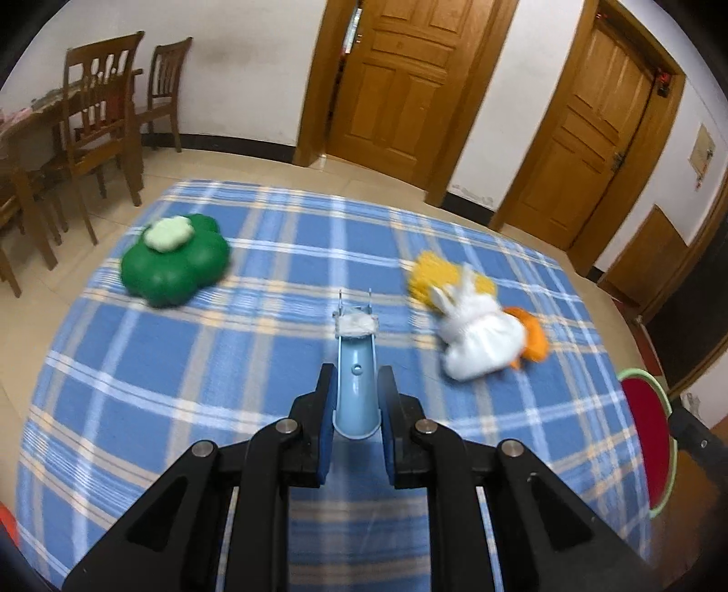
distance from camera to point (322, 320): 0.192 meters
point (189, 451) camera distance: 0.061 meters
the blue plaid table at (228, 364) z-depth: 0.153 meters
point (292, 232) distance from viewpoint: 0.252 meters
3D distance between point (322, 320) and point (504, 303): 0.181 meters
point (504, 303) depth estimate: 0.254 meters
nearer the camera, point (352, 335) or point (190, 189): Point (352, 335)
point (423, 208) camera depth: 1.601 meters
